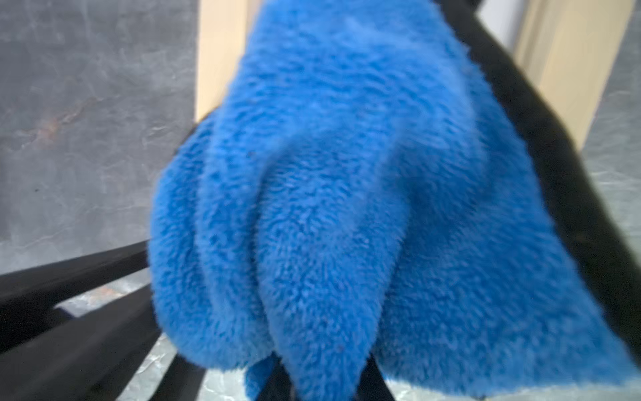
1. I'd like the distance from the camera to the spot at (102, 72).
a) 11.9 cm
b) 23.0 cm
a
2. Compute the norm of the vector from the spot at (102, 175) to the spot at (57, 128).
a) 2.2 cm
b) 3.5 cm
b
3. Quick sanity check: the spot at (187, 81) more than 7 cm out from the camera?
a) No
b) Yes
b
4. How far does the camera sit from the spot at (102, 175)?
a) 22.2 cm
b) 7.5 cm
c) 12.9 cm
c
